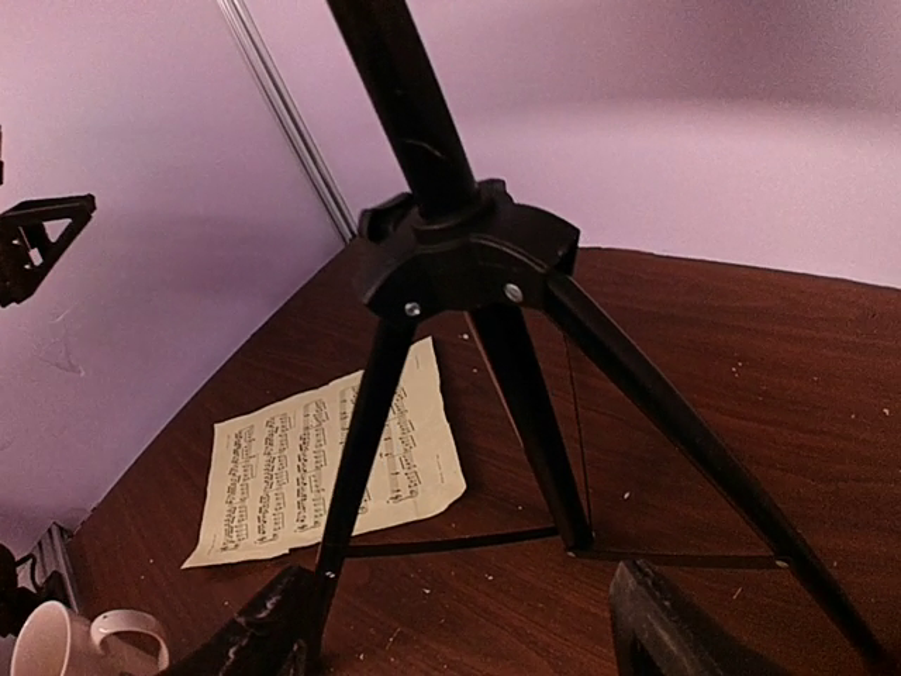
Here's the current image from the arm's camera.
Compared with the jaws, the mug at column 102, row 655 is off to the left.
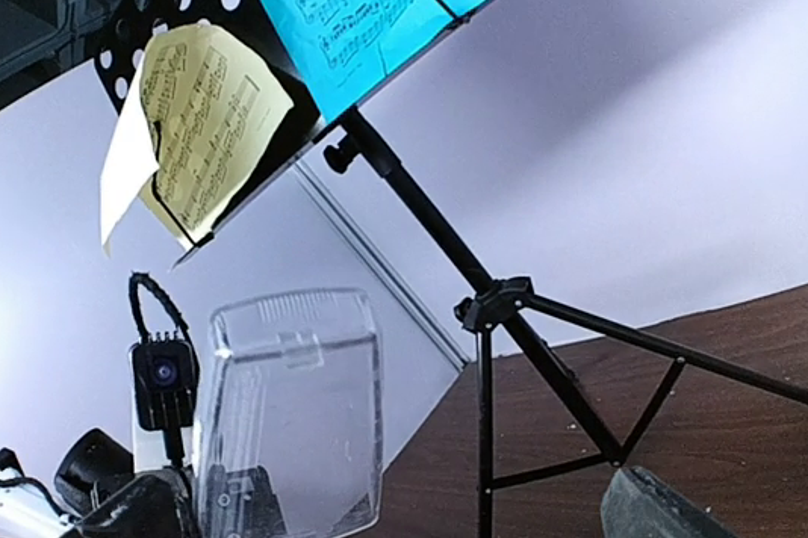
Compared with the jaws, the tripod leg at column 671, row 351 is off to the right.
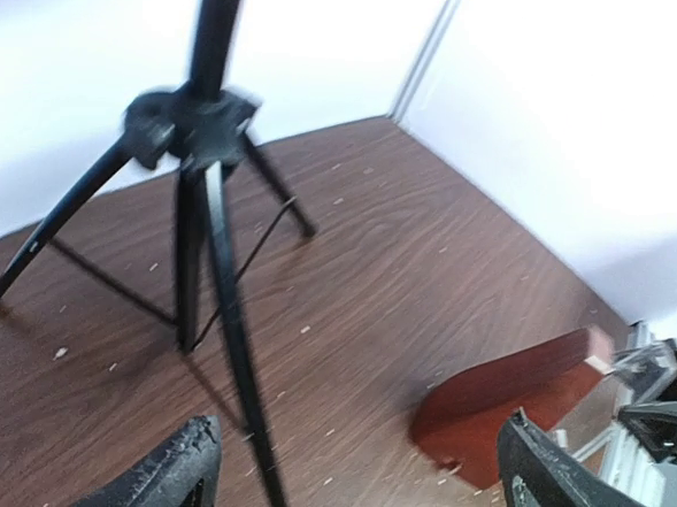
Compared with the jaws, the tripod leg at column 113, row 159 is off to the left.
